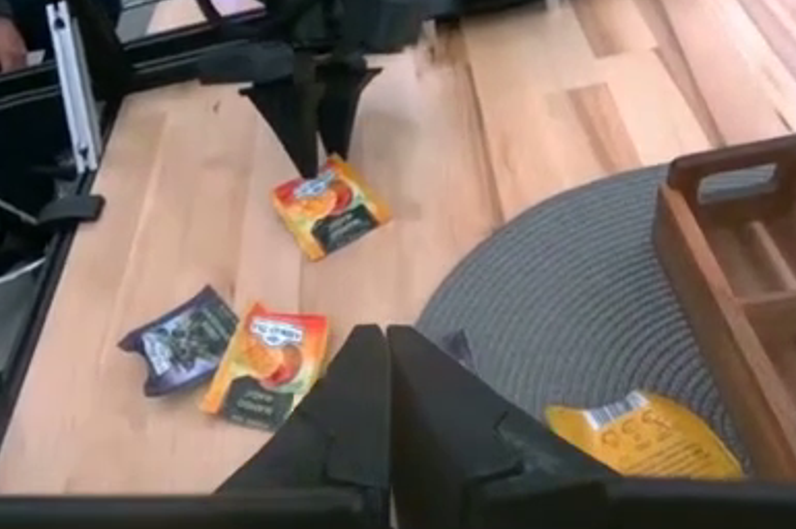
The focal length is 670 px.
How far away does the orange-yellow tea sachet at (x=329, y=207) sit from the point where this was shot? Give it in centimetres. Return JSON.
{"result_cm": 47.8}
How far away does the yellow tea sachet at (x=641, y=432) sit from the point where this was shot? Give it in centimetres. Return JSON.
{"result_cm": 30.5}
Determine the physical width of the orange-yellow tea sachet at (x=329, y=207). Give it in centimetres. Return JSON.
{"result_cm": 6.1}
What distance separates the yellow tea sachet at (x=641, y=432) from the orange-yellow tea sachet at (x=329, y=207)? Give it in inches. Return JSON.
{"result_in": 9.8}
